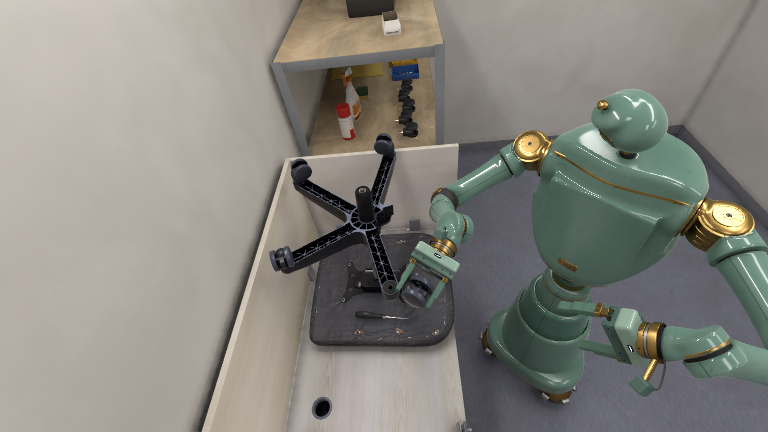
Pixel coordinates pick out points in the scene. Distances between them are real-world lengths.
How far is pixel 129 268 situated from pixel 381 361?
2.973ft

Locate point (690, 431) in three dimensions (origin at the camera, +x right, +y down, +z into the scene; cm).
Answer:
(143.2, 100.7, 166.9)

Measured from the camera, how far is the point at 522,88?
278.0 centimetres

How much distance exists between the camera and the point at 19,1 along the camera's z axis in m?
0.499

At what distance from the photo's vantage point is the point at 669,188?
2.791 feet

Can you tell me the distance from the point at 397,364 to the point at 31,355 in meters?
1.025

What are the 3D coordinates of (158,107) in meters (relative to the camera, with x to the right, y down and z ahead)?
(-0.480, -0.231, 0.760)

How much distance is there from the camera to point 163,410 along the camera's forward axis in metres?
0.715

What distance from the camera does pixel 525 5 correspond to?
234.9cm

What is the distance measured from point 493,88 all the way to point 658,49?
1146mm

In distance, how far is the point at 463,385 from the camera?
1.915 m

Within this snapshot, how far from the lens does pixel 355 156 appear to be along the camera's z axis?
139.2 cm

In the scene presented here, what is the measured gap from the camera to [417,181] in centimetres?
148.6

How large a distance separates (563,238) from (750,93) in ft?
8.038

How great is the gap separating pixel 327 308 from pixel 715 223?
47.10 inches

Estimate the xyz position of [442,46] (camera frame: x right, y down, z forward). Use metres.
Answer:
(0.214, -0.621, 1.310)

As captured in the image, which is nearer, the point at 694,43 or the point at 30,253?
the point at 30,253

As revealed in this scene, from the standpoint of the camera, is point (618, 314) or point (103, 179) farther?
point (618, 314)

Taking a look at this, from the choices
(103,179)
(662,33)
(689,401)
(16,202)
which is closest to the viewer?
(16,202)

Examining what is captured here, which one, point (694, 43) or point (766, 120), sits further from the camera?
point (694, 43)

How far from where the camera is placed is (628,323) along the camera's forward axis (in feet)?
2.064

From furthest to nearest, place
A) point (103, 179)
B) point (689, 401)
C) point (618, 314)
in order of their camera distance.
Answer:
point (689, 401), point (618, 314), point (103, 179)

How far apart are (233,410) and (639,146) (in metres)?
1.142
